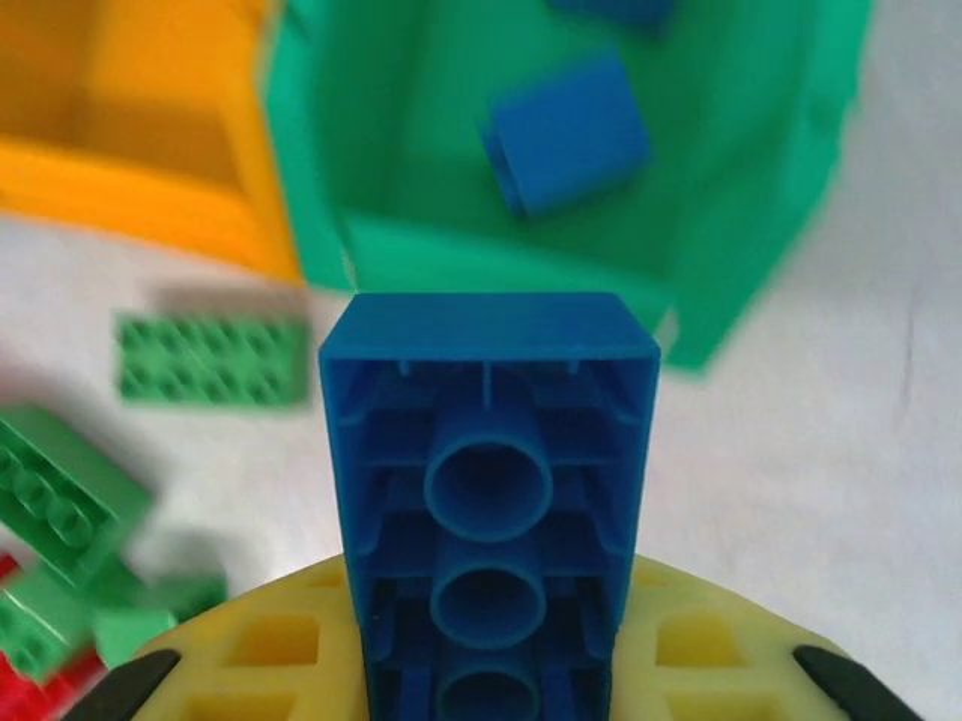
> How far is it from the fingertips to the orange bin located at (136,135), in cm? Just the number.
20.9
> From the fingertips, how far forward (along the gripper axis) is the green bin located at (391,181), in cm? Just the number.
13.5
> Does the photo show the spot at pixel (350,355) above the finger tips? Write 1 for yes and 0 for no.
1
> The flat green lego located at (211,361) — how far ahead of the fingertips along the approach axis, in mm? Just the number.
109
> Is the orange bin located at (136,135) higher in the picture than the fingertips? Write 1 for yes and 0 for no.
1
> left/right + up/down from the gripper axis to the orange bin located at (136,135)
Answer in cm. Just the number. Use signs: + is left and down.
[+12.5, -5.3]
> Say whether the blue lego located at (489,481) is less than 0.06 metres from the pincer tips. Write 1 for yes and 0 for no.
1
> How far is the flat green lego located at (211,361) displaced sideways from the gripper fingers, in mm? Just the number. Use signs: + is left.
+90
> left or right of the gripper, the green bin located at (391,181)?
left
